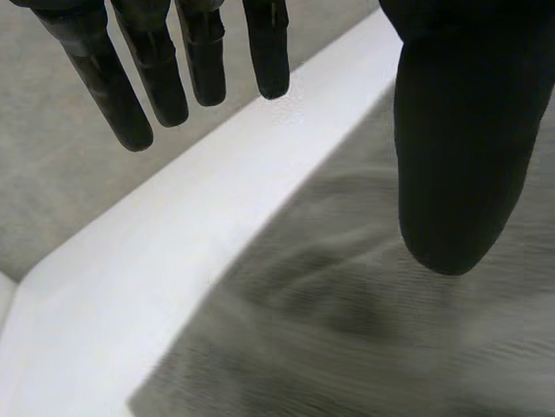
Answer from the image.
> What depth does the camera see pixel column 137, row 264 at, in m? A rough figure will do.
0.45 metres
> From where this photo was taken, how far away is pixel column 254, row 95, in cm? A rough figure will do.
68 centimetres
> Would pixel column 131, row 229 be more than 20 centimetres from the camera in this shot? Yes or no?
yes
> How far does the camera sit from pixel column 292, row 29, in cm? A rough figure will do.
67 centimetres
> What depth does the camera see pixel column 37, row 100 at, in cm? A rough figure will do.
56 centimetres
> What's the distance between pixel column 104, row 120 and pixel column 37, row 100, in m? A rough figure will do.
0.09 metres
